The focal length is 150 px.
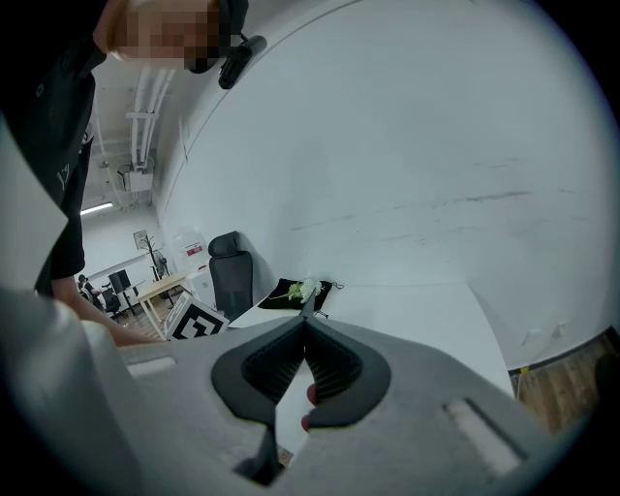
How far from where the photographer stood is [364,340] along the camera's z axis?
6.6 centimetres

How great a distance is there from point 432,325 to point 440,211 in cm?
36.3

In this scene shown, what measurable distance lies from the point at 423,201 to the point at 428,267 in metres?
0.244

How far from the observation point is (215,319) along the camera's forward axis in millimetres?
171

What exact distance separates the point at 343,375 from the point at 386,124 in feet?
2.126

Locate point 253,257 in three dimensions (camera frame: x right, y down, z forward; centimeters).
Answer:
(-37.4, 7.5, 98.7)

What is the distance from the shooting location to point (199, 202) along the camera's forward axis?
1.262m

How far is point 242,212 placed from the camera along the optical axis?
91.2cm

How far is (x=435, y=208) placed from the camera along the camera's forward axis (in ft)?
1.310

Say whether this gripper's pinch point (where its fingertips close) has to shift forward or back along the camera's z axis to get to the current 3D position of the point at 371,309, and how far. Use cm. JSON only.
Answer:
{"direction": "forward", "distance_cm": 36.6}

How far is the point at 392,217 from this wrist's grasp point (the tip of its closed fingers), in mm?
519

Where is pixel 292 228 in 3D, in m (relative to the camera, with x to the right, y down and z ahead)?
(-0.077, -0.092, 0.737)

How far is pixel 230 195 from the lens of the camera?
93.6cm

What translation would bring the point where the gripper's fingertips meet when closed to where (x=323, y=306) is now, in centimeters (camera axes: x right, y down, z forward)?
(7.1, 18.9, 45.9)

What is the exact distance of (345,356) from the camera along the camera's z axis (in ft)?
0.201

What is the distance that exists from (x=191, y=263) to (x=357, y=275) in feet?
5.333

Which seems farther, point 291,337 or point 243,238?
point 243,238

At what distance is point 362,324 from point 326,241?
0.369 meters

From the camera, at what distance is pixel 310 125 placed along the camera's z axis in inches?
20.72

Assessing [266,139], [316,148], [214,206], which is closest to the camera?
[316,148]

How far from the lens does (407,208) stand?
1.481 feet

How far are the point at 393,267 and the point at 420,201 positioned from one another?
0.267m

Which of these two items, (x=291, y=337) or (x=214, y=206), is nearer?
(x=291, y=337)

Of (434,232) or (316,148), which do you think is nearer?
(434,232)

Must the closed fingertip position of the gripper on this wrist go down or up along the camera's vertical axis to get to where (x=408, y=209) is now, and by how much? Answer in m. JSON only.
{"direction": "up", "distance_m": 0.182}

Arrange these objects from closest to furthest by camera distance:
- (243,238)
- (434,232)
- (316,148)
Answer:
(434,232) < (316,148) < (243,238)

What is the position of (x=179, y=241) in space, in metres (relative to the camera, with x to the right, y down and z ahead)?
(-1.338, -0.050, 1.263)
